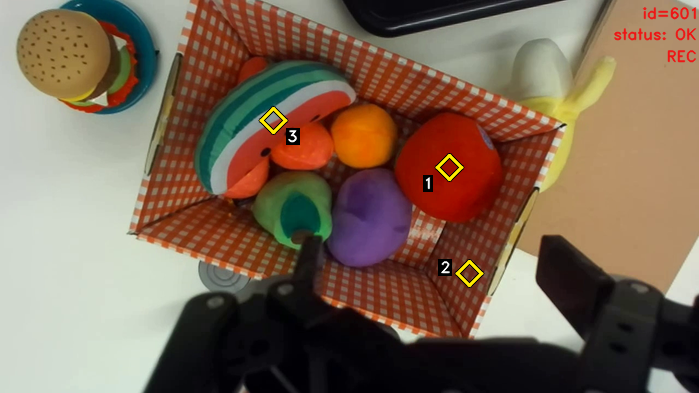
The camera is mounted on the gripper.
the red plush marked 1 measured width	7 cm
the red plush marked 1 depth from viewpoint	28 cm
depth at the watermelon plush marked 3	26 cm
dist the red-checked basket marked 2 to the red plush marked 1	9 cm
